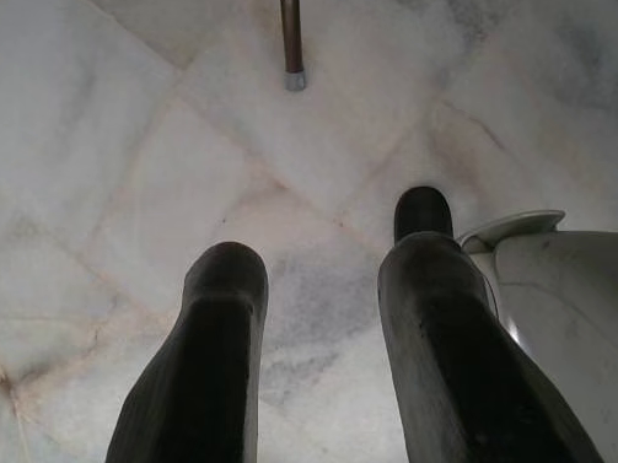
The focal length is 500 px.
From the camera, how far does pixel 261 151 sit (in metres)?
0.59

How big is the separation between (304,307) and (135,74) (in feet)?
1.13

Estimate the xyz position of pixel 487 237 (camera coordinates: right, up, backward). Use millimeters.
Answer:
(144, -5, -413)

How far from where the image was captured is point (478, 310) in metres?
0.07

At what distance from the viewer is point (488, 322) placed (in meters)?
0.07

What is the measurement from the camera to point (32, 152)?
60.8 centimetres

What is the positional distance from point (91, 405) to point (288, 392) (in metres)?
0.26

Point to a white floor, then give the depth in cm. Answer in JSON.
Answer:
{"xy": [76, 198], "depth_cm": 60.9}

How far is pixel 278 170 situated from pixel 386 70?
6.64 inches

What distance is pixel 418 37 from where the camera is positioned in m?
0.58

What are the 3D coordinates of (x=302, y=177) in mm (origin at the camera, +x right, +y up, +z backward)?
(-8, 63, -594)

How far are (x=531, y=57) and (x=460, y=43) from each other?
0.268ft

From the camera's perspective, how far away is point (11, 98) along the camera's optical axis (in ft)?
1.98

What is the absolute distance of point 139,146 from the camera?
1.971 feet

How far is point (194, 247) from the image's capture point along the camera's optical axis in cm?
60.4
